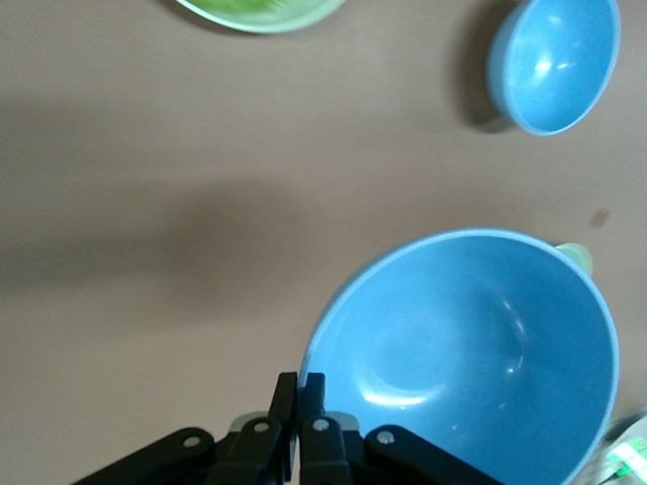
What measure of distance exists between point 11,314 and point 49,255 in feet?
0.20

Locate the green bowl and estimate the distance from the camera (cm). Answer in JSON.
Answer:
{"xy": [265, 17], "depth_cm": 29.1}

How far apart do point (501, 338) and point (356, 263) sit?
24.8cm

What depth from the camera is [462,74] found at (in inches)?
15.44

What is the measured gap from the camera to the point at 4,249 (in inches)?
11.97

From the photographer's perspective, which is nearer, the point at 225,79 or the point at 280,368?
the point at 225,79

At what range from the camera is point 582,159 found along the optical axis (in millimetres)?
499

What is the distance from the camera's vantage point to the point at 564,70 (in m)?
0.41

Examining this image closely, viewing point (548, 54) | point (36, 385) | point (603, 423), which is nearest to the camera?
point (603, 423)

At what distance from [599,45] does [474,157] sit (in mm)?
153

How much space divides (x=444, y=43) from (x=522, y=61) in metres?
0.09

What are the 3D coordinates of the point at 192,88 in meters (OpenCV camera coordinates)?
(-0.107, -0.126, 0.310)

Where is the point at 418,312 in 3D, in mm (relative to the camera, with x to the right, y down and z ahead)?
(44, 32, 188)

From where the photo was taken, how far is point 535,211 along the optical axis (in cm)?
50.2

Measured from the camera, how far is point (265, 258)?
389 mm

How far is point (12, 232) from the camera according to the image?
30.2cm

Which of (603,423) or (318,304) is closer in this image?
(603,423)

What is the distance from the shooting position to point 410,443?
4.18 inches
